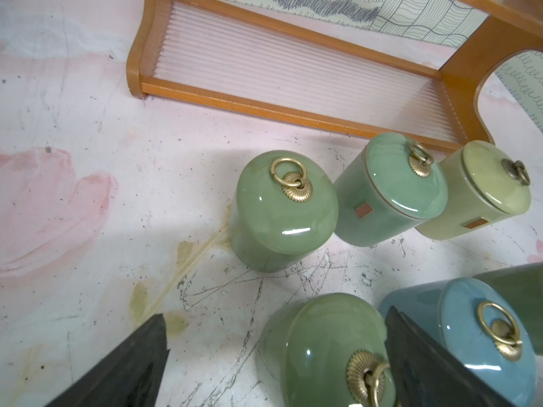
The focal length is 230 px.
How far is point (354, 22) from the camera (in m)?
0.487
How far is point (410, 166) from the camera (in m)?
0.181
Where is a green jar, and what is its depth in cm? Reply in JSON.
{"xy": [324, 335], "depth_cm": 12.1}
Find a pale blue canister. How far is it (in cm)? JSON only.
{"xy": [489, 341], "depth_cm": 14.1}
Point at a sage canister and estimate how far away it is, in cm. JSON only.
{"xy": [392, 187], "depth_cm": 17.6}
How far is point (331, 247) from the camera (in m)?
0.240
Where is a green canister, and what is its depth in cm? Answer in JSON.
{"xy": [285, 207], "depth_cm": 14.6}
